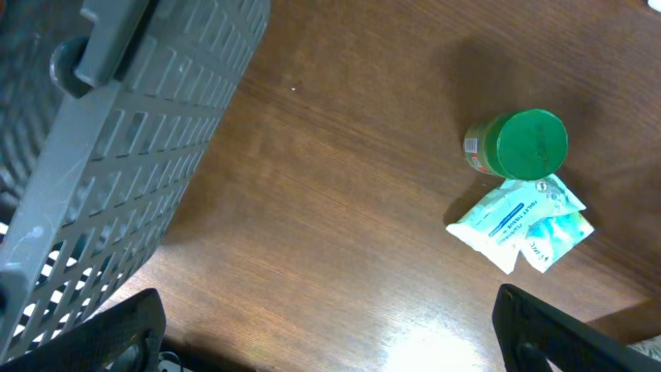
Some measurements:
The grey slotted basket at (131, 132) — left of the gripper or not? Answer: Yes
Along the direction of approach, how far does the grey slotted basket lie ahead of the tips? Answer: 105 mm
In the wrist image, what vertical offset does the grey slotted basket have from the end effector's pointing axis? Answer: 19 mm up
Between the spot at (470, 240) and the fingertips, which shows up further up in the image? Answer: The spot at (470, 240)
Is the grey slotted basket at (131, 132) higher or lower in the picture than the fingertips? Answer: Higher
